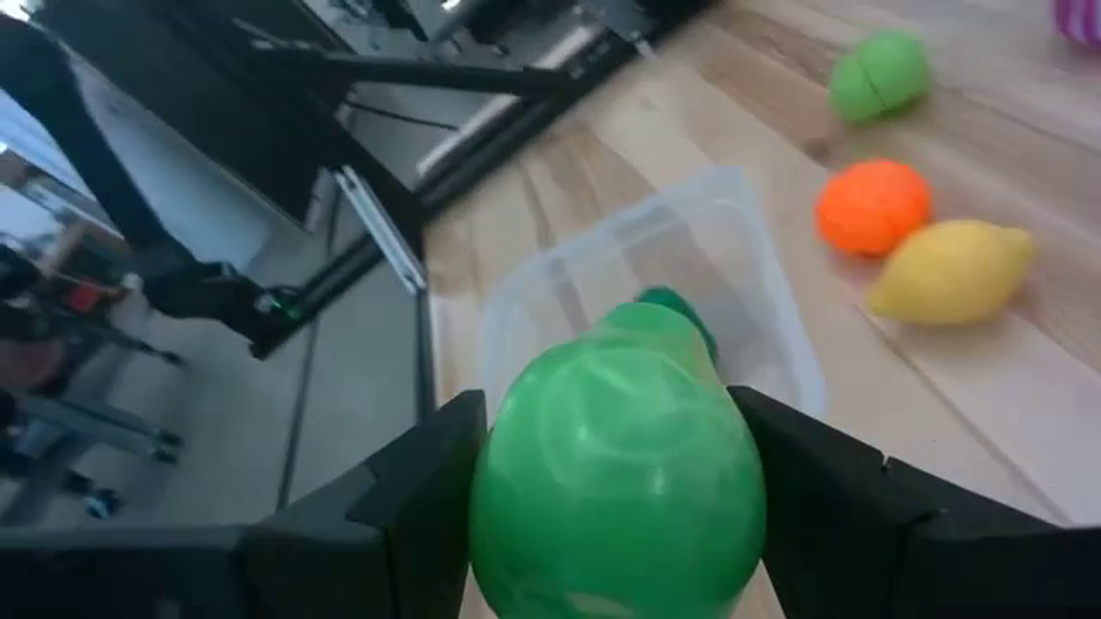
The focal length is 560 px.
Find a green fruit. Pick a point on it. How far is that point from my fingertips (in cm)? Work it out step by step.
Where the fingertips would meet: at (606, 409), depth ≈ 10.9 cm
Green fruit: at (615, 477), depth ≈ 7.2 cm
Forward = object depth − fingertip depth = 7.2 − 10.9 = -3.7 cm
Right of the fingertips ≈ -0.2 cm
Down from the fingertips ≈ 0.2 cm
Straight-line distance = √(forward² + right² + down²) = √((-3.7)² + (-0.2)² + 0.2²) = 3.7 cm
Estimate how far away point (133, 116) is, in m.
3.31
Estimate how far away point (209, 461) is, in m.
2.64
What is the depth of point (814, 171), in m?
0.35
